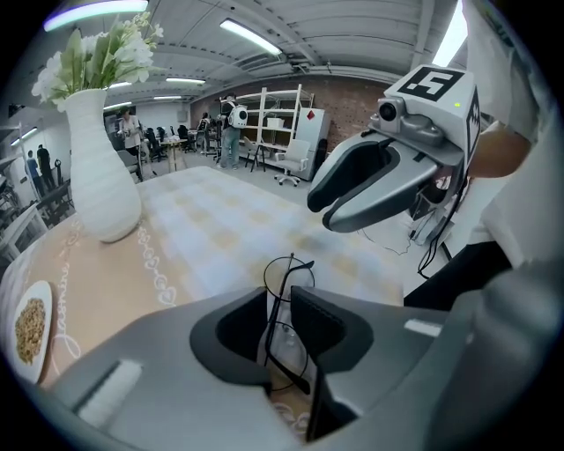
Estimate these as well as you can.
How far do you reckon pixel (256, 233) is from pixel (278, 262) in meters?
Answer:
About 0.054 metres
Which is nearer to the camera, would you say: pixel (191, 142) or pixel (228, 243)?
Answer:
Pixel (228, 243)
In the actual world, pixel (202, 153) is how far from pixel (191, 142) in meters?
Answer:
About 0.734 metres
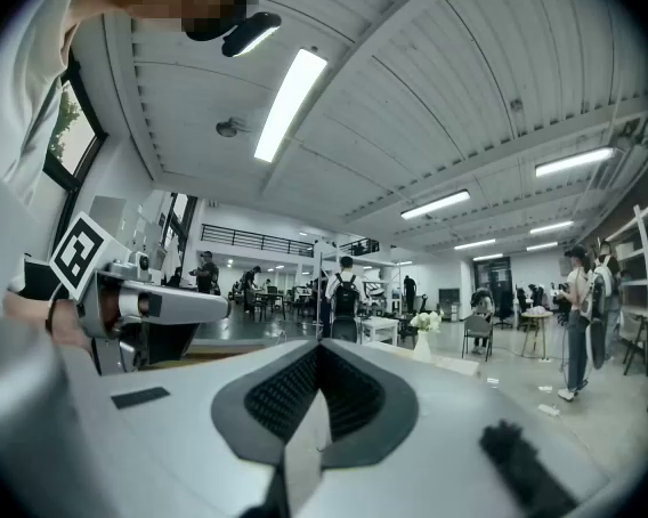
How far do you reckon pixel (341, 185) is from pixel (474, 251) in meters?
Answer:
About 4.722 metres
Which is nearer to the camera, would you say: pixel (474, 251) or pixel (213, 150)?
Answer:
Pixel (213, 150)
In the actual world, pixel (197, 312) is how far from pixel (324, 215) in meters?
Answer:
About 3.651 metres
